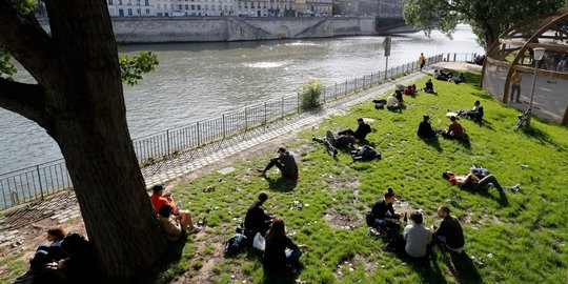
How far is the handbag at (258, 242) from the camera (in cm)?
749.6
